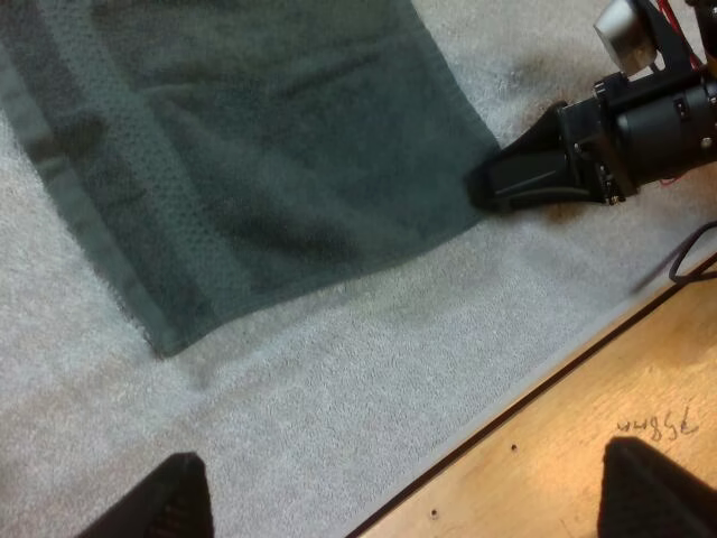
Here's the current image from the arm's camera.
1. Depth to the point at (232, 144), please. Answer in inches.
around 16.9 in
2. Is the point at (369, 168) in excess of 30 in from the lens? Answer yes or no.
no
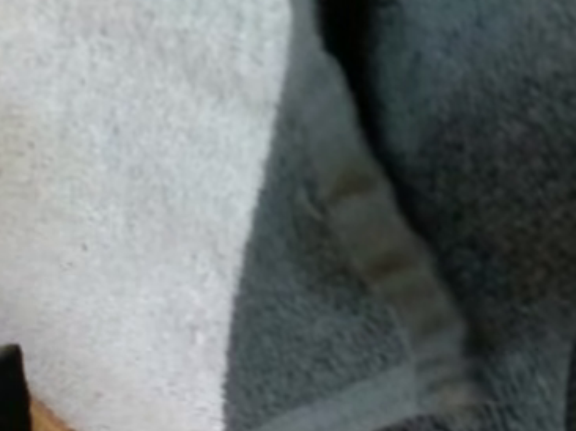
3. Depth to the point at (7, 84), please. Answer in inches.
around 10.7 in
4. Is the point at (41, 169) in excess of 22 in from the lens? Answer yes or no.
no
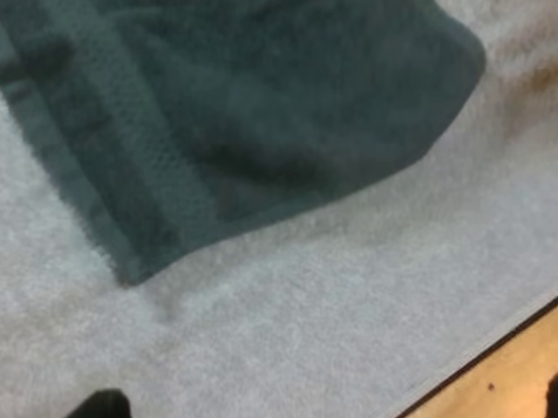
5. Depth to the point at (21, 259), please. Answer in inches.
around 13.6 in
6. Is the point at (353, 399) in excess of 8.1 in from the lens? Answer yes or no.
yes
